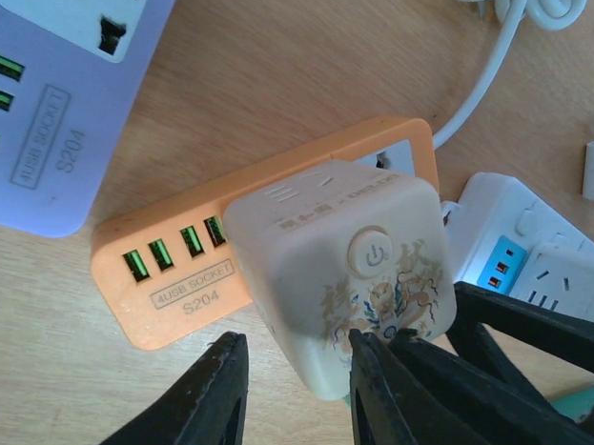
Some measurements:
In the depth comparison of the point at (585, 206) and the point at (512, 398), the closer one is the point at (512, 398).
The point at (488, 109) lies at roughly 23.1 cm from the camera.
The straight-line distance between the point at (460, 51) and the point at (512, 398) is 19.2 cm.
